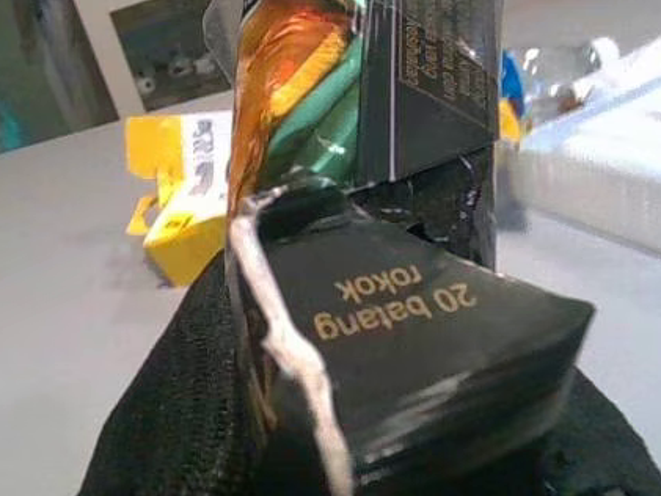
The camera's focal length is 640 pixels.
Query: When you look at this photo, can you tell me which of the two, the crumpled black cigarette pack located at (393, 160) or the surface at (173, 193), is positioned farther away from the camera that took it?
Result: surface at (173, 193)
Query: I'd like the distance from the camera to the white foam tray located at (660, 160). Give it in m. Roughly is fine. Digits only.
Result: 0.25
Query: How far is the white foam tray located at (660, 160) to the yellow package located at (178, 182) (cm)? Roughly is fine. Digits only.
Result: 23
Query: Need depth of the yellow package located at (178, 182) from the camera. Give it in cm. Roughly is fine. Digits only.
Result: 35
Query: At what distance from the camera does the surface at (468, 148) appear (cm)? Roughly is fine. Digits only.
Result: 8
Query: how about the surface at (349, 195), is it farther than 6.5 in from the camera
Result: nope
